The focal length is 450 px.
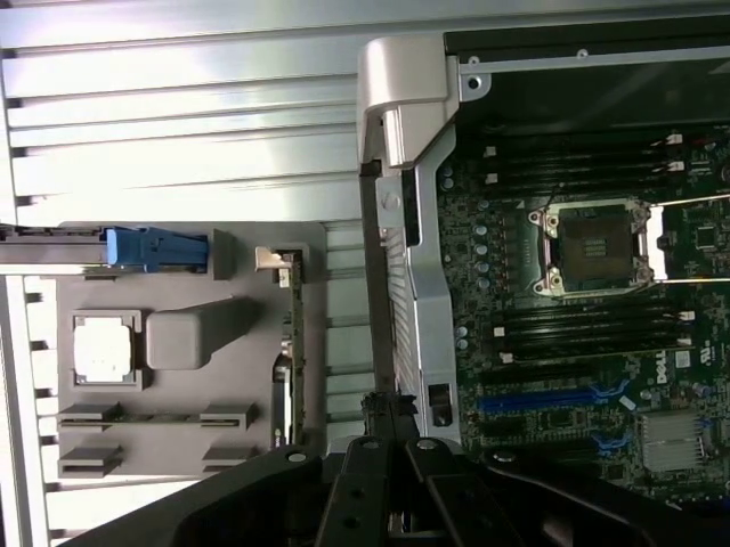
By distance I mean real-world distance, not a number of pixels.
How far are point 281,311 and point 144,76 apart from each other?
222 millimetres

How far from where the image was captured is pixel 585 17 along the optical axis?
0.362 metres

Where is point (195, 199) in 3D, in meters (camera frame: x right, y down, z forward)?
(-0.138, -0.065, 0.367)

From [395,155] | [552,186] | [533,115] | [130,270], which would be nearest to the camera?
[395,155]

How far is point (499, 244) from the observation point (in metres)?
0.350

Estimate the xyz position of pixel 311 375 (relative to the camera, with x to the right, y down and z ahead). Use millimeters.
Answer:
(-42, 79, 367)

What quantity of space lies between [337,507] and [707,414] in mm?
403

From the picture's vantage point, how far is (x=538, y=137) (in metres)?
0.347

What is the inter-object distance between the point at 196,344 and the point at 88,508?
265 millimetres

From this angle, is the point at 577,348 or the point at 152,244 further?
the point at 577,348

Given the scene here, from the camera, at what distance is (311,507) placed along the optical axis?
0.100m

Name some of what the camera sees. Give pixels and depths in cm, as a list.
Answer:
- gpu (292, 348): 28.8 cm

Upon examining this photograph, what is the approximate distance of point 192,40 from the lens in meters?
0.361

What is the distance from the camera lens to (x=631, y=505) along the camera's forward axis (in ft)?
0.268

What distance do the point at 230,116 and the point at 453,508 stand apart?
356mm

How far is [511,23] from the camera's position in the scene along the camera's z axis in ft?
1.186

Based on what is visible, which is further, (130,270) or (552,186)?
(552,186)

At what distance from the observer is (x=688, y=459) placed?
355mm
